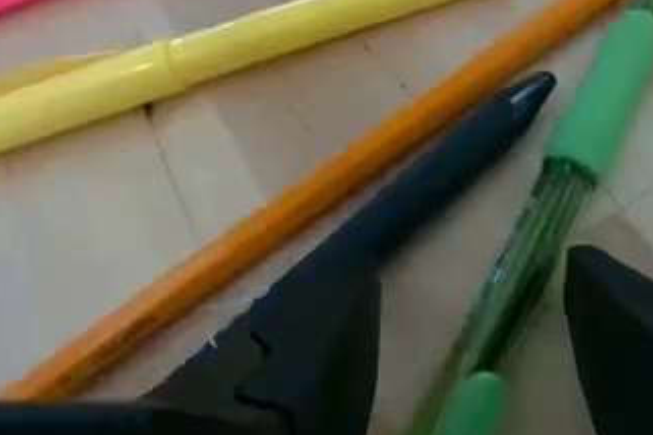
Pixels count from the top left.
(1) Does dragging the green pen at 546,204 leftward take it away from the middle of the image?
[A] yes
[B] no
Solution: [B]
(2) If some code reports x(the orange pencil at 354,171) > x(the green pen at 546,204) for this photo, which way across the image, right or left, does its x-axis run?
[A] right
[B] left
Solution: [B]
